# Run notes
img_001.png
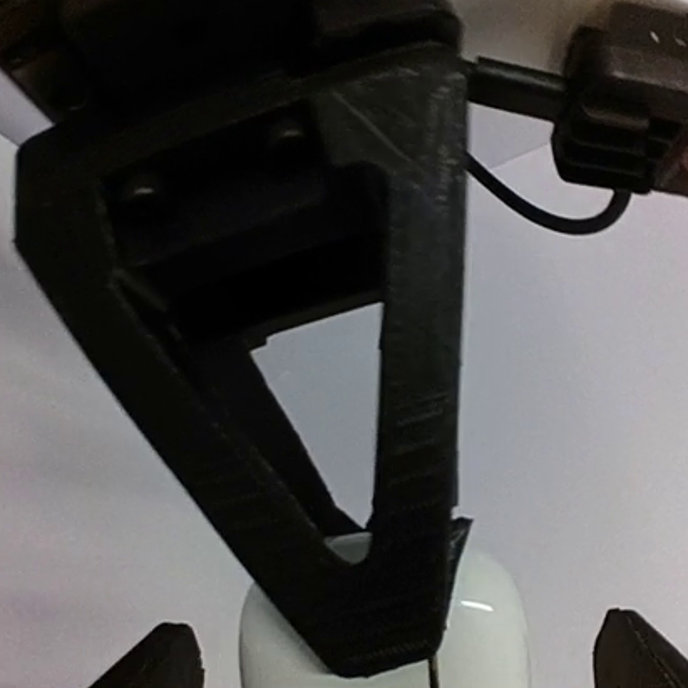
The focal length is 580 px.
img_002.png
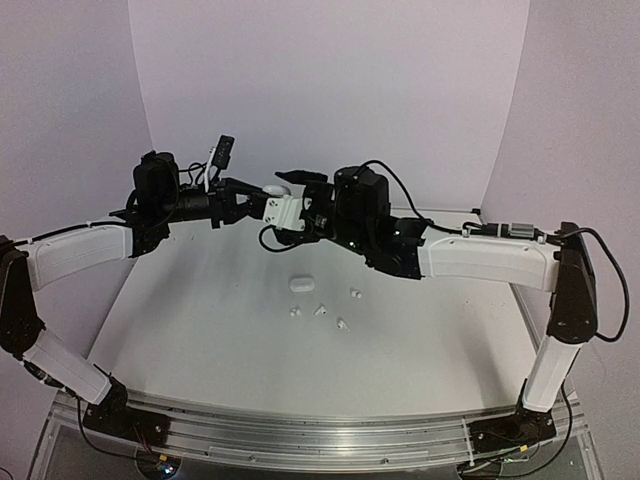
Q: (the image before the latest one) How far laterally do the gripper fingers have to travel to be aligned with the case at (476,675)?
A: Measured sideways from the fingers, the position of the case at (476,675) is 0.5 in to the right.
